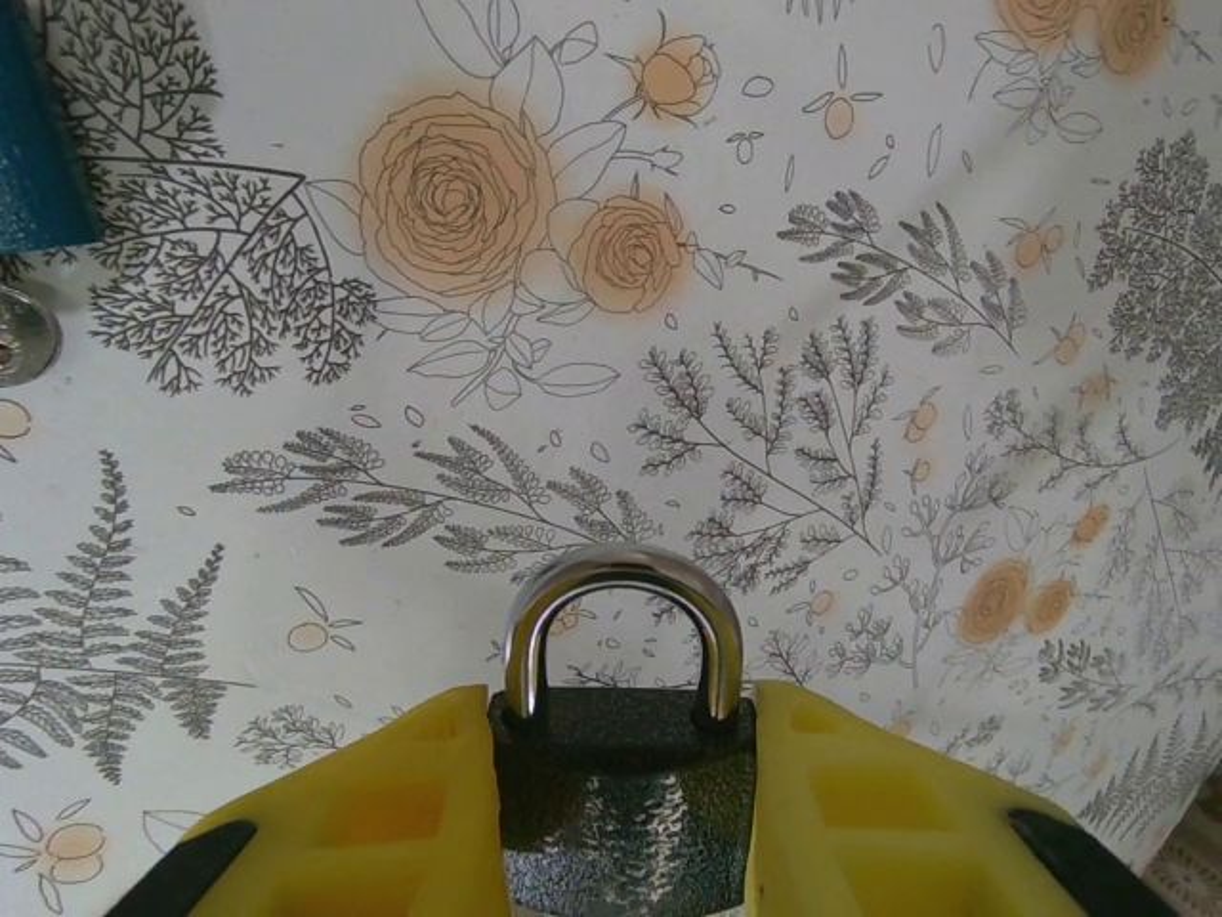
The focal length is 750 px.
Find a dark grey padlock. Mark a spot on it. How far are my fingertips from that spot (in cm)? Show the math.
Where the fingertips would meet: at (631, 732), depth ≈ 9.4 cm
Dark grey padlock: at (625, 784), depth ≈ 8.2 cm
Ahead = object depth - fingertip depth = 8.2 - 9.4 = -1.2 cm
Right of the fingertips ≈ -0.1 cm
Down from the fingertips ≈ 0.2 cm
Distance = √(ahead² + right² + down²) = √((-1.2)² + (-0.1)² + 0.2²) = 1.2 cm
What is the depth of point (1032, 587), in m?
0.31
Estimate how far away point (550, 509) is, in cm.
18.9
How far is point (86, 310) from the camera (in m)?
0.13
